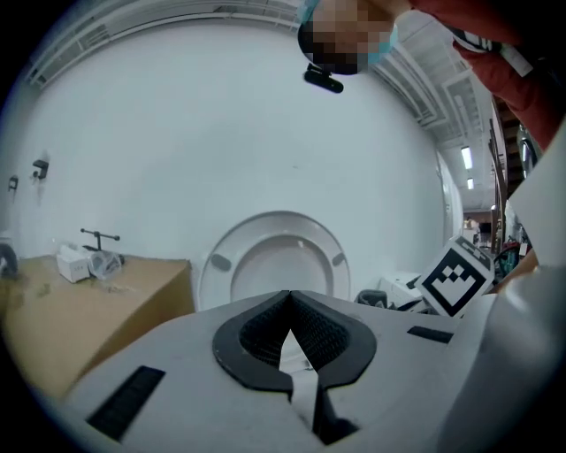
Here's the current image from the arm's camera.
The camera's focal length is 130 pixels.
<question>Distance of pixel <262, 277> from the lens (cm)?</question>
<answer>27.5</answer>
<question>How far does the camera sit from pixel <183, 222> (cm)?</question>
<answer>39.2</answer>
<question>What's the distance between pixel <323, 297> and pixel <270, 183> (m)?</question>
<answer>0.471</answer>
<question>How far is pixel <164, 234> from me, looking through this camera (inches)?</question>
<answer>14.3</answer>
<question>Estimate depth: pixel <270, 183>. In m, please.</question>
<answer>0.500</answer>
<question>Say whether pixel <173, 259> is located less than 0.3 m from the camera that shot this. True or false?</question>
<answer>false</answer>
